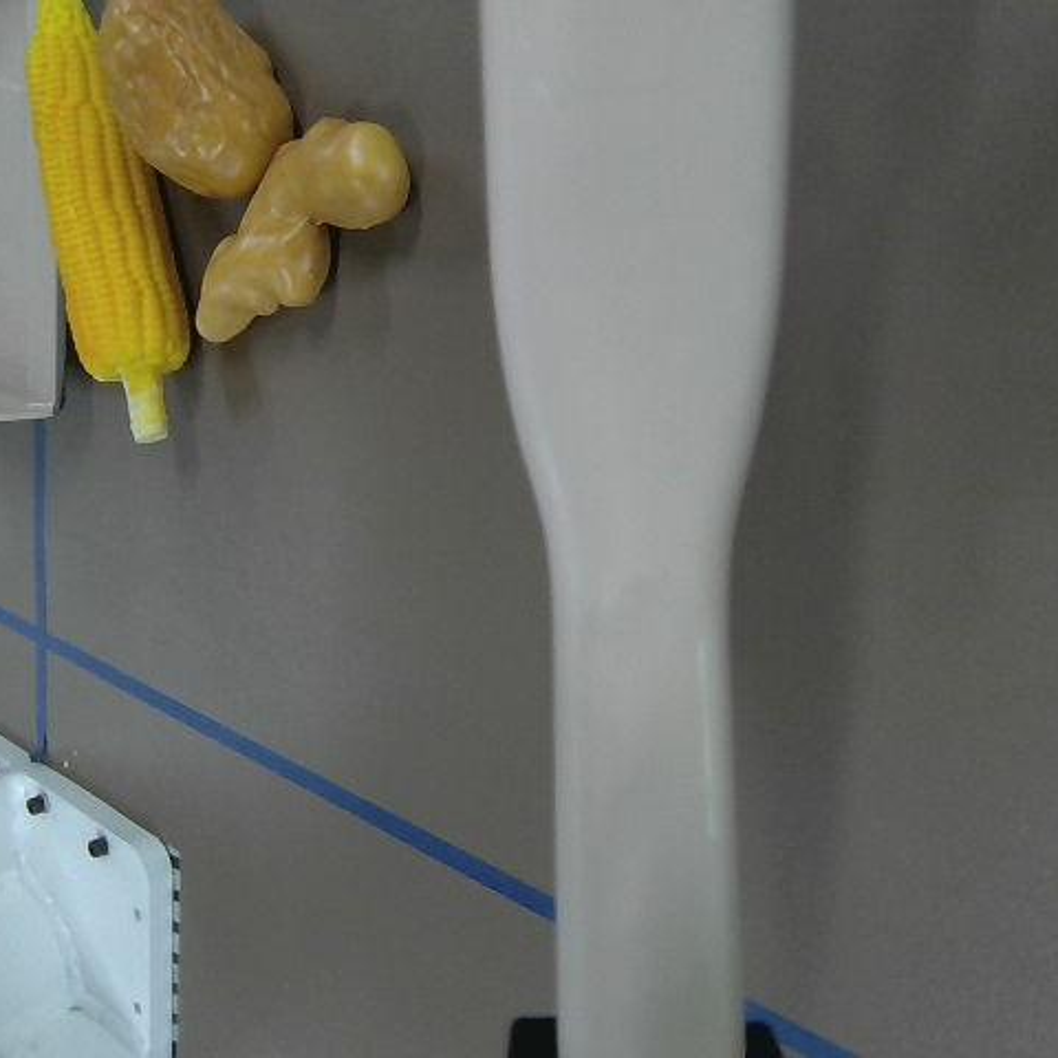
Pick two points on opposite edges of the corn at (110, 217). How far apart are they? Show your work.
Physical size ≈ 4.8 cm
Edge pixels: (50, 231), (160, 206)
Apparent size = sqrt((160 - 50)^2 + (231 - 206)^2) = 113 px
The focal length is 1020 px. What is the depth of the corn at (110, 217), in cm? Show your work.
Distance = focal length * physical size / apparent size = 1020 * 4.8 / 113 = 43.3 cm
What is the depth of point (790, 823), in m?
0.34
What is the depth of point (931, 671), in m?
0.30
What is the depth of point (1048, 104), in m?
0.27
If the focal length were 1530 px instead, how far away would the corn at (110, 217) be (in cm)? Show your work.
Distance = focal length * physical size / apparent size = 1530 * 4.8 / 113 = 65.0 cm
